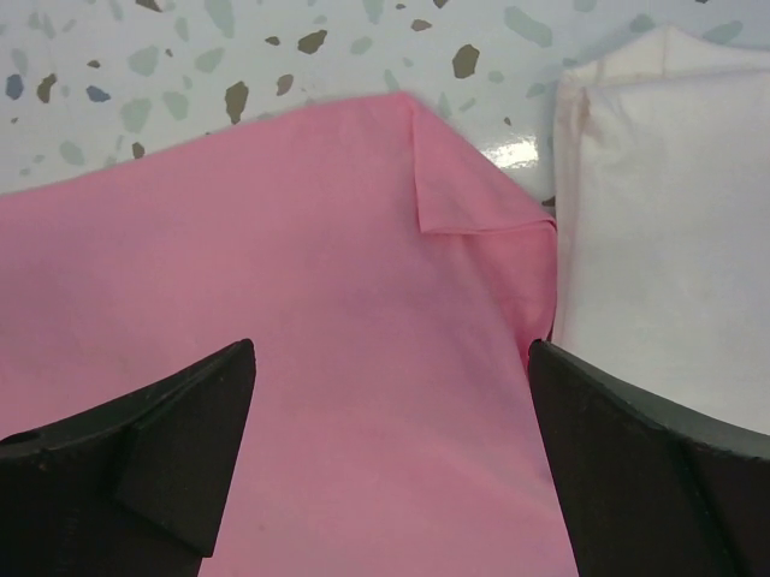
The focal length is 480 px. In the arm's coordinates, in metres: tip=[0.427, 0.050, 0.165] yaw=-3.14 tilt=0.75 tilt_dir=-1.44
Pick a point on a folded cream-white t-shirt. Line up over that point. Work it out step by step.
Folded cream-white t-shirt: at (662, 241)
Spot straight below the gripper: (420, 293)
Gap right in the picture ~ 0.124 m
Gap up in the picture ~ 0.034 m
Picture right, in the arm's axes = (cos(yaw), sin(yaw)) = (cos(-3.14), sin(-3.14)) = (-1.000, -0.002)
Picture up, in the arm's axes = (-sin(yaw), cos(yaw)) = (0.002, -1.000)
Move = gap right * picture right + gap up * picture up = 0.124 * (-1.000, -0.002) + 0.034 * (0.002, -1.000) = (-0.124, -0.034) m
Goal = tip + move = (0.427, 0.050) + (-0.124, -0.034) = (0.303, 0.016) m
Distance to move = sqrt((-0.124)**2 + (-0.034)**2) = 0.129 m
Already lined up (within 0.02 m)? 0.129 >= 0.02, so no
